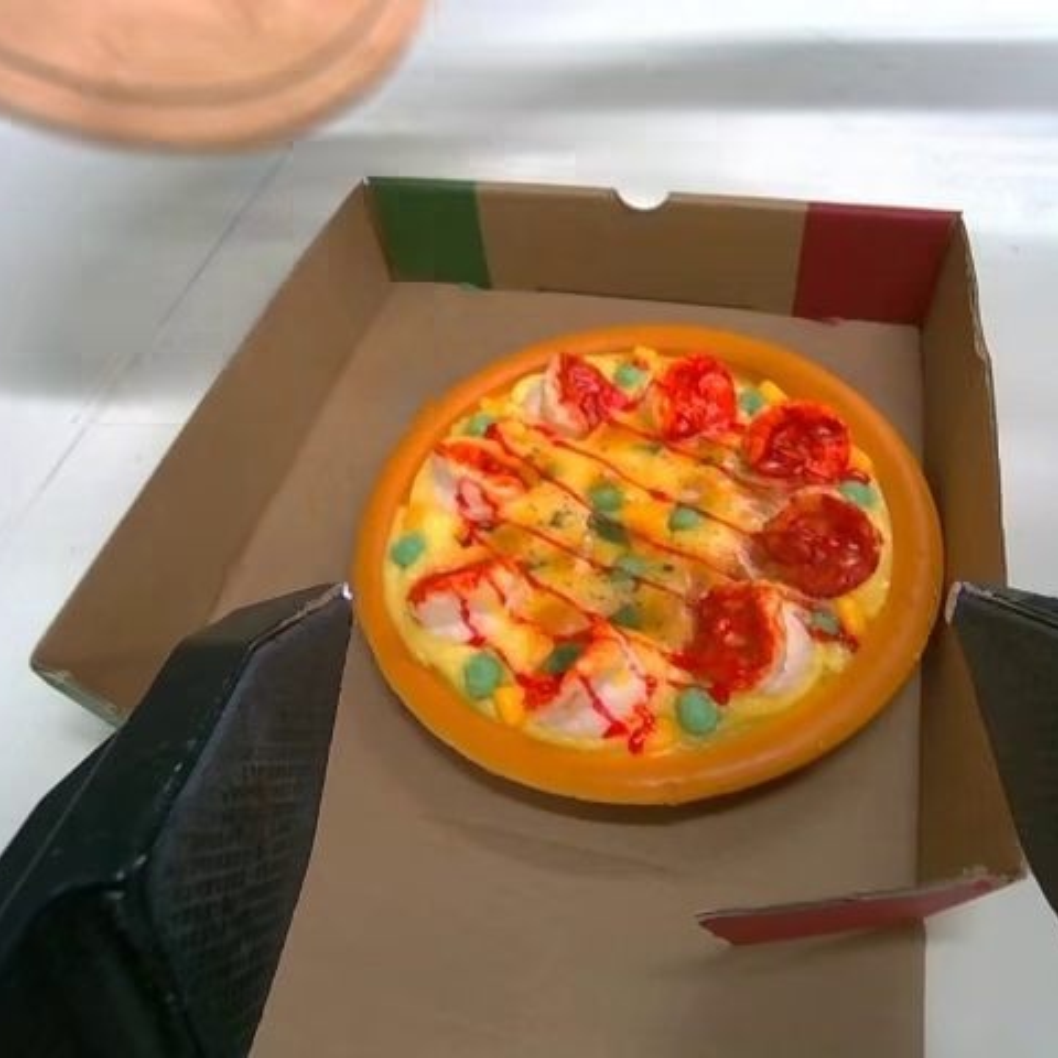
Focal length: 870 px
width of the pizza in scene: 139 mm
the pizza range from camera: 244 mm
